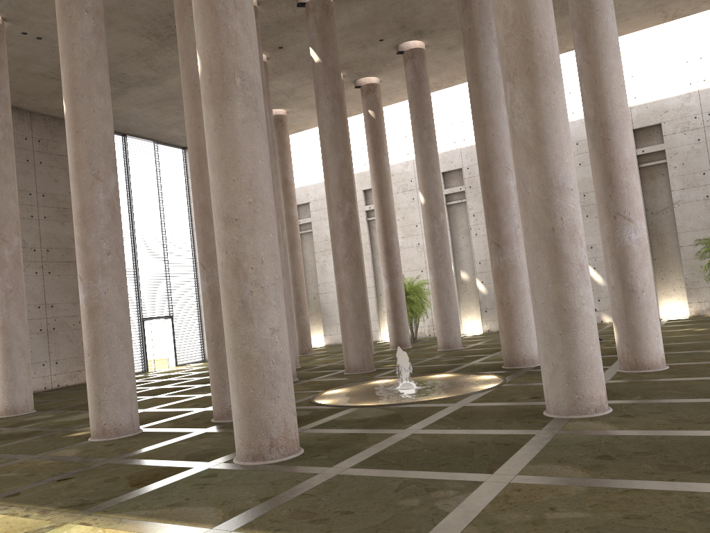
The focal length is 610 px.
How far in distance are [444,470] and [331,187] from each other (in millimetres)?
11331

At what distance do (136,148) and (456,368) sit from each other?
771 inches

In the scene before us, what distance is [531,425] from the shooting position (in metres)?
7.78

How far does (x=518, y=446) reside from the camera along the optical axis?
22.4ft

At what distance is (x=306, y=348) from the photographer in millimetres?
25661

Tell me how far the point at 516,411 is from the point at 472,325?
18705 mm

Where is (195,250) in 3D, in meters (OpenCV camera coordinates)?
(-7.78, -0.79, 29.95)

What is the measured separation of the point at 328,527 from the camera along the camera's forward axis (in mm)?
4940

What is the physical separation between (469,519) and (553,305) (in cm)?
402

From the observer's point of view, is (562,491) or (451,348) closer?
(562,491)

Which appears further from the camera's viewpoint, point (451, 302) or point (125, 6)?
point (451, 302)

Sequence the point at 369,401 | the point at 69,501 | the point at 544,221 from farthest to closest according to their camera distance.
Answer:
the point at 369,401, the point at 544,221, the point at 69,501

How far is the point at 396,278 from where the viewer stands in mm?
23347

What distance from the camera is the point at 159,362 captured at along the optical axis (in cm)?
3305

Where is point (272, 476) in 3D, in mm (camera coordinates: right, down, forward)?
(-907, 2297, 6733)

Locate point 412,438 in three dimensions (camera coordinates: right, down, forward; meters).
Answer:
(0.72, 2.18, 7.79)

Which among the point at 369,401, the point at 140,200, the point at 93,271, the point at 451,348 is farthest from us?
the point at 140,200

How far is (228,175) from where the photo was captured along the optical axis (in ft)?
25.0

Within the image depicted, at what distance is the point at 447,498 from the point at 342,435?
10.9ft

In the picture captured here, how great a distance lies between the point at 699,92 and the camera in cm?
2261

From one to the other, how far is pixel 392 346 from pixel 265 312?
53.1 feet

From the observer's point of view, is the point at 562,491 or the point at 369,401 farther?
the point at 369,401

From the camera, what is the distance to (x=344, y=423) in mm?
9362
